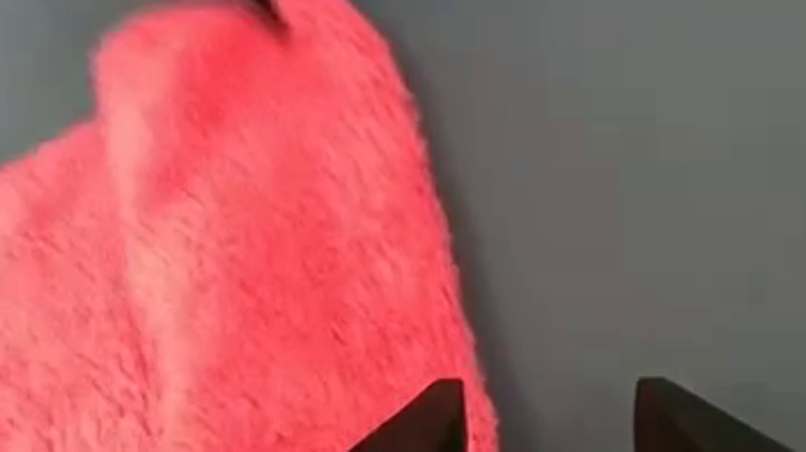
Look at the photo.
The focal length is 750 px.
What's the approach distance from the fingertips to the pink towel seen at (122, 338)?
A: 0.368 metres
B: 0.100 metres
C: 0.052 metres
D: 0.192 metres
C
Exercise: find the lateral displacement from the fingertips to the pink towel seen at (122, 338).
A: right 0.089 metres
B: left 0.089 metres
B
